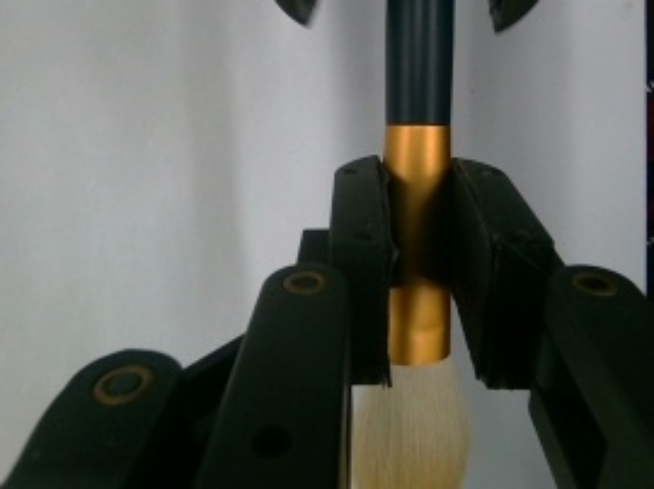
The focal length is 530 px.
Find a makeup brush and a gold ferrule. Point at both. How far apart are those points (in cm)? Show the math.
Makeup brush: pixel (410, 432), depth ≈ 9.3 cm
Gold ferrule: pixel (417, 165), depth ≈ 8.6 cm
Difference in the image plane ≈ 4.7 cm
Depth difference = 9.3 − 8.6 = 0.7 cm
Distance = √(difference in the image plane² + depth difference²) = √(4.7² + 0.7²) = 4.8 cm
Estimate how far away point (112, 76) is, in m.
0.169
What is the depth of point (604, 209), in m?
0.202
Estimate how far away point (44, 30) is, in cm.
16.4
